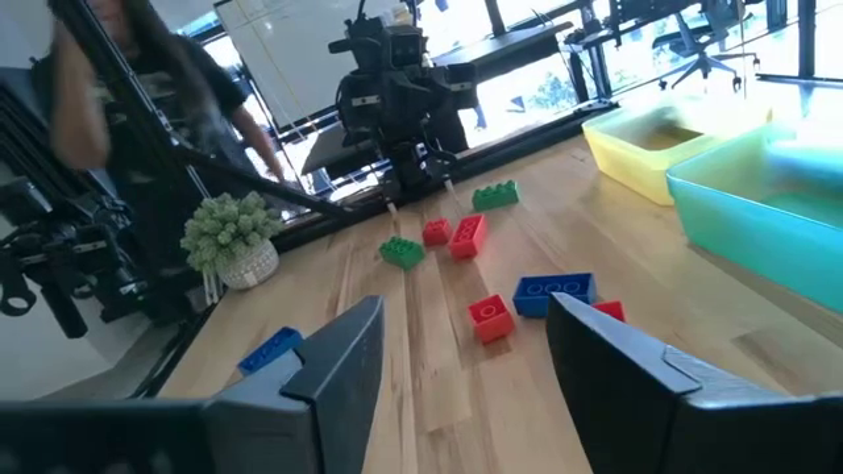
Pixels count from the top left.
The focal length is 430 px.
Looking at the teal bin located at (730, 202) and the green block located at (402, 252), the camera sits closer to the teal bin.
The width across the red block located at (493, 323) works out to 1.3 in.
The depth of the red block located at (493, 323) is 14.1 in.
